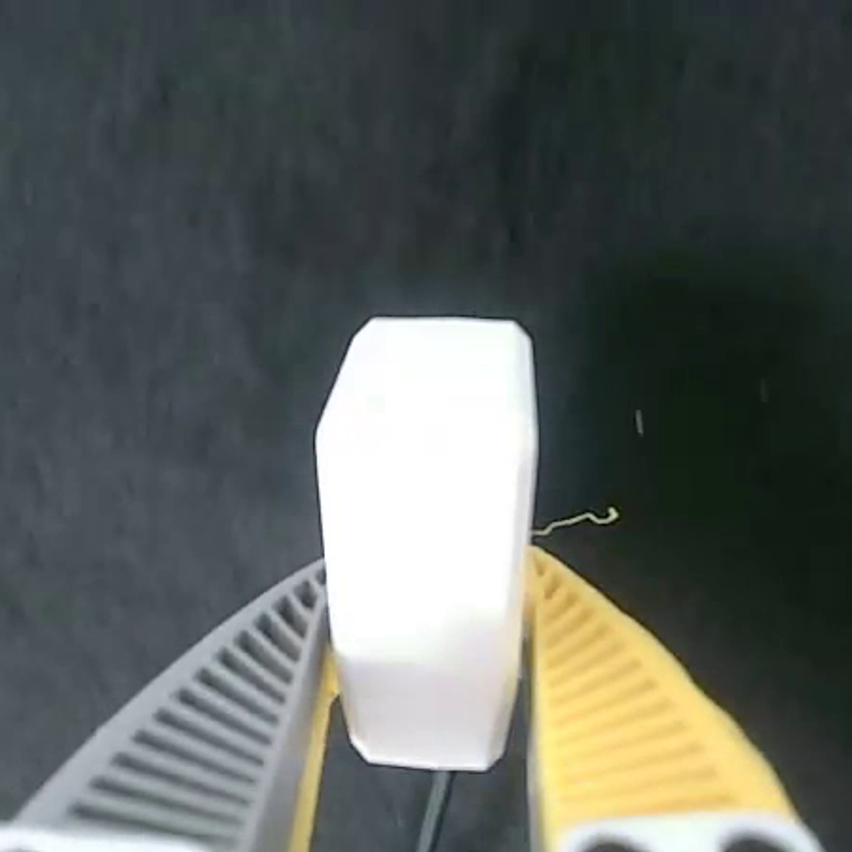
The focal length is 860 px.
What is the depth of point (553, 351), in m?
0.14
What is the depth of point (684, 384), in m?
0.14
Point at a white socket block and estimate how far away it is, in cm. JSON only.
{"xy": [427, 441], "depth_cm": 9.9}
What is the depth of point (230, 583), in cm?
16.3
